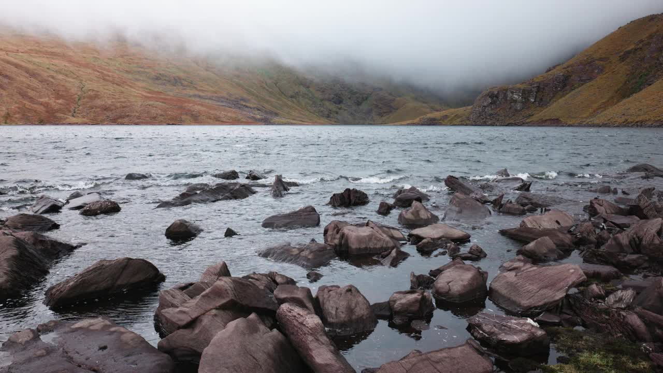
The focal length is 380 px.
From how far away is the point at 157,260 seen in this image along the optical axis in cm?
1526

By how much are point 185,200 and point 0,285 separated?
1459 cm

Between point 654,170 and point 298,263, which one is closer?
point 298,263

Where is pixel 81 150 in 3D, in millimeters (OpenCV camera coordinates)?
(-42932, -6184, 65562)

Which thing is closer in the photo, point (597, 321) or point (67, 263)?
point (597, 321)

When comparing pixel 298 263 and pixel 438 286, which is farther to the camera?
pixel 298 263

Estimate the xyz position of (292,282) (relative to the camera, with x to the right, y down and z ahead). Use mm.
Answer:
(-1229, 3060, 12156)

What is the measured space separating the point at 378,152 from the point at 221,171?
3487 centimetres

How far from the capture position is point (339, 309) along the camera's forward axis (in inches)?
393

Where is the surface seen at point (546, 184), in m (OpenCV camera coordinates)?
(19.81, -0.22, 35.22)

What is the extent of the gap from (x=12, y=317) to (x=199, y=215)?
41.0 ft

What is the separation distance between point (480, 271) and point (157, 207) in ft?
67.3

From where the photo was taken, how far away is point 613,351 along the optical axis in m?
8.45

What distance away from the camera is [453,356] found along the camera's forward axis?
303 inches

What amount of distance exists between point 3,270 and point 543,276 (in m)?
16.5

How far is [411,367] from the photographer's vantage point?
24.2ft

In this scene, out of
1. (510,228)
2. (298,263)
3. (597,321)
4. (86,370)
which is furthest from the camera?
(510,228)

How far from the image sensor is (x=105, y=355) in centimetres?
799

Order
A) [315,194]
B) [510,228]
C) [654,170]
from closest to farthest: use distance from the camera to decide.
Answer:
1. [510,228]
2. [315,194]
3. [654,170]

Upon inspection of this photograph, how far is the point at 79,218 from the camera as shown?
21.6m

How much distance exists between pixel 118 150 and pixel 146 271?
63403 mm

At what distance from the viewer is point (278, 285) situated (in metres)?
11.2

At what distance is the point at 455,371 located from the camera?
24.3 ft
